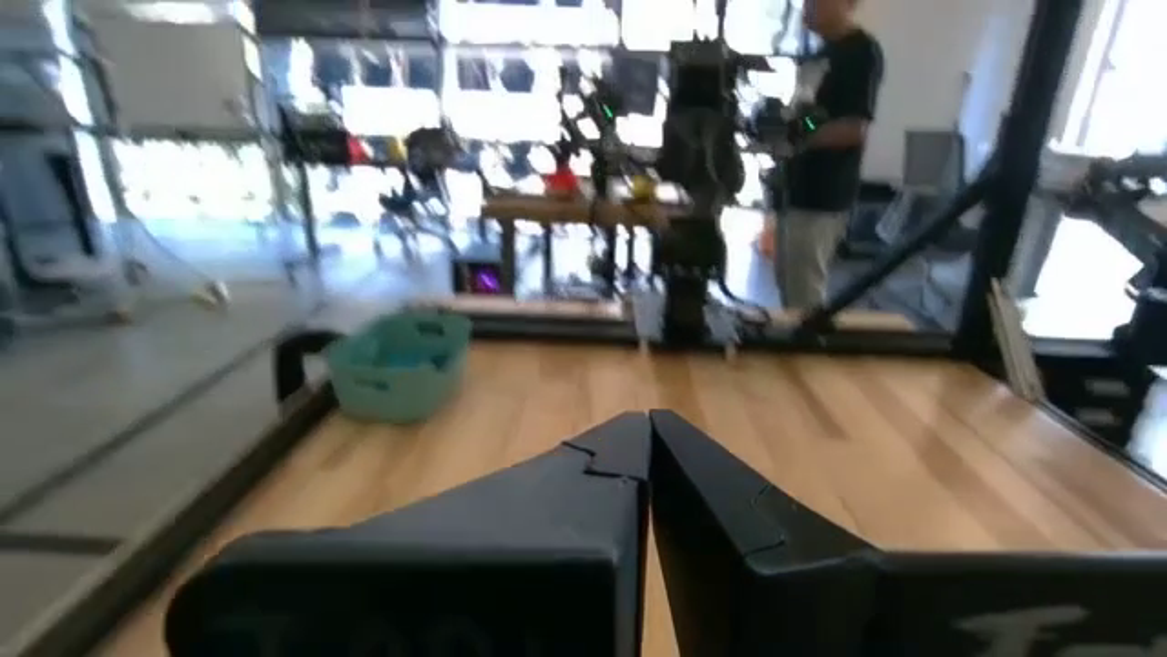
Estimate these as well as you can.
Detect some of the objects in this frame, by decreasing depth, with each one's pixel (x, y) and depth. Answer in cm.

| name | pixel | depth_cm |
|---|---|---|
| red object | [358, 154] | 427.7 |
| wooden table | [507, 208] | 200.5 |
| teal plastic basket | [403, 367] | 65.0 |
| wooden table | [896, 453] | 52.6 |

